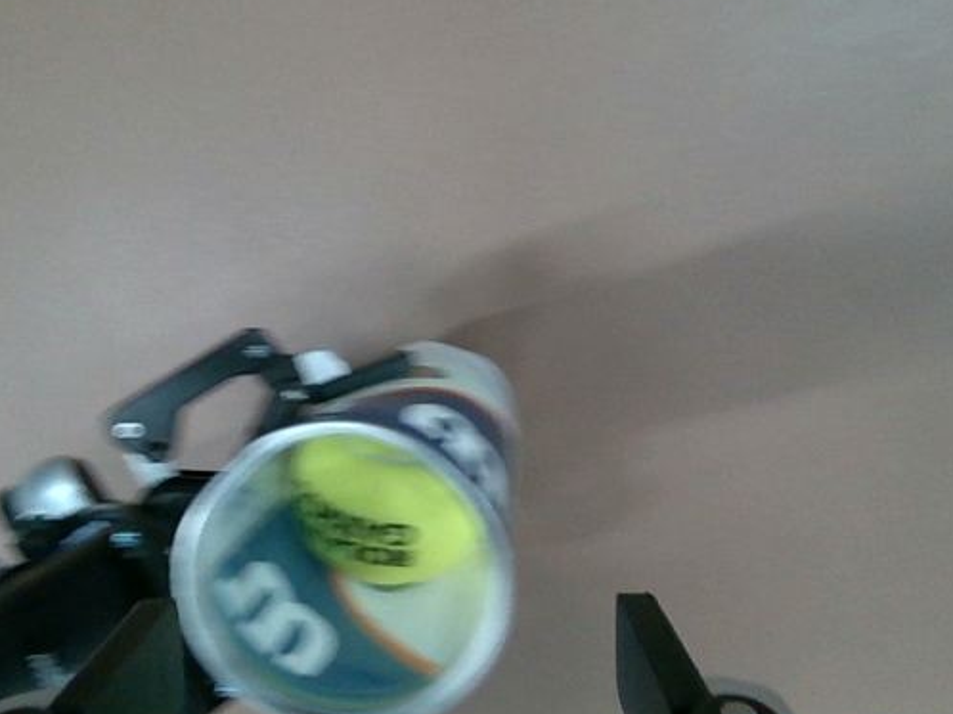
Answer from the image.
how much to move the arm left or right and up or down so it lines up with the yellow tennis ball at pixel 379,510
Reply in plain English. Getting the TCP in line with the yellow tennis ball at pixel 379,510 takes 0.8 cm left and 0.6 cm up.
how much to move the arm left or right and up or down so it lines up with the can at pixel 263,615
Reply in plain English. Getting the TCP in line with the can at pixel 263,615 takes 4.0 cm left and 2.0 cm down.
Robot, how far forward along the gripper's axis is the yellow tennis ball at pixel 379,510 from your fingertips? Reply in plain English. The gripper's remaining advance to be level with the yellow tennis ball at pixel 379,510 is 4.8 cm.
